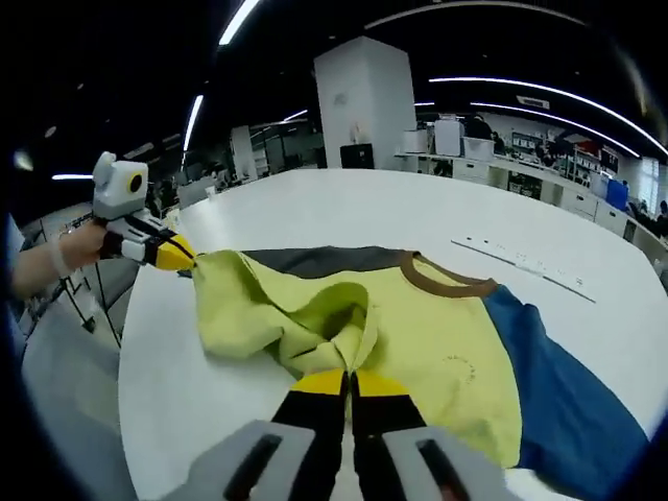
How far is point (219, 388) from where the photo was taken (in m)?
0.158

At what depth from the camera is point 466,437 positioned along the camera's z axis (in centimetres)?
10.5

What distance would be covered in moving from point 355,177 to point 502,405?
923mm

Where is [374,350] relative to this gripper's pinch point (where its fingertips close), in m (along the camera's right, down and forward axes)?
(0.015, 0.020, 0.061)

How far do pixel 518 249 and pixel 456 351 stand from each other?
26.6 centimetres

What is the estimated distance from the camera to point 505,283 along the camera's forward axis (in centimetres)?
24.2

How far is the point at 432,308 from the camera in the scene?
0.734 ft

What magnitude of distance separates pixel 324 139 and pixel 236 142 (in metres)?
3.208

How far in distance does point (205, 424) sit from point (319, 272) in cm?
24.2

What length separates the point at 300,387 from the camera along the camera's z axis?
8.6 centimetres

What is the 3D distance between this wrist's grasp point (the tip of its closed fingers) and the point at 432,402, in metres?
0.075

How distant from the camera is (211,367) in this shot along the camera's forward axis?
17.9 cm

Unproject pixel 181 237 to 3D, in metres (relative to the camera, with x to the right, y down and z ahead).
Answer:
(-0.197, -0.035, 0.210)

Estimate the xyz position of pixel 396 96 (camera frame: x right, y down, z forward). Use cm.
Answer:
(67.5, -226.0, 222.8)

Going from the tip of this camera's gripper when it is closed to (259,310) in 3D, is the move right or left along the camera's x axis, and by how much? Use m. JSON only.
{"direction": "left", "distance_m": 0.092}

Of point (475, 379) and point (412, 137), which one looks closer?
point (475, 379)

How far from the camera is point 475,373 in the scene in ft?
0.492

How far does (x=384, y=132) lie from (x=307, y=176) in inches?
72.19

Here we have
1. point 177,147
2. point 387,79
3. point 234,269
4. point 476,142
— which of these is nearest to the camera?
point 234,269

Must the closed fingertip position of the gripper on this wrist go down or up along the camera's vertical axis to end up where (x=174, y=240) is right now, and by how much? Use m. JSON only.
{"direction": "up", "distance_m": 0.085}

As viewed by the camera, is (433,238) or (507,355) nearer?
(507,355)

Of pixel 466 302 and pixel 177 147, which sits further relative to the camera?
pixel 177 147

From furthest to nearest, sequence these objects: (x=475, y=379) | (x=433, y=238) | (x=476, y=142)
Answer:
1. (x=476, y=142)
2. (x=433, y=238)
3. (x=475, y=379)

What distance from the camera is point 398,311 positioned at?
226 millimetres

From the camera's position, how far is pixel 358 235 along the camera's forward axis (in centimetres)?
40.6

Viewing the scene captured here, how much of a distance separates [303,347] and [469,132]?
2527mm

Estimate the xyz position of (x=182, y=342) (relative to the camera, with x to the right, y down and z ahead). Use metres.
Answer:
(-0.208, 0.097, 0.213)
